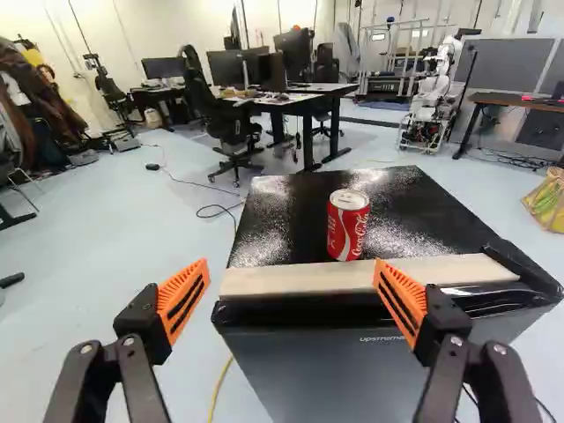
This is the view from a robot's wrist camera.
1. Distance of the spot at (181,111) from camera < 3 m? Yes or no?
no
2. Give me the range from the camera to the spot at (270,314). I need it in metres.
Somewhere near 0.30 m.
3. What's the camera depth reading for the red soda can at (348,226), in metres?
Estimated at 0.30 m.
